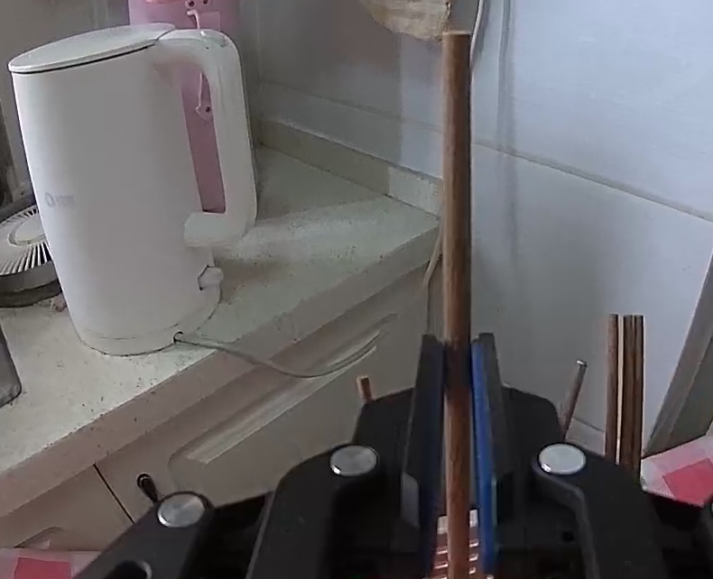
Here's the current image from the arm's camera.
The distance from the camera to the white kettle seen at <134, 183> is 39.7 centimetres.
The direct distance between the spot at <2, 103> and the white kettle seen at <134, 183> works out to 41.5 centimetres.
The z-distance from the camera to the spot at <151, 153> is 39.5 centimetres.
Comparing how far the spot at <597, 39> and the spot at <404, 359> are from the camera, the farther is the spot at <404, 359>.
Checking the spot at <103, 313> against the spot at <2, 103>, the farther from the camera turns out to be the spot at <2, 103>.
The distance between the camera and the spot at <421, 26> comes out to 49.3 centimetres.
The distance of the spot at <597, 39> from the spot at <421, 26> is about 17.2 centimetres.
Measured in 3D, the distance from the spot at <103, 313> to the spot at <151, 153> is 14.4 centimetres.
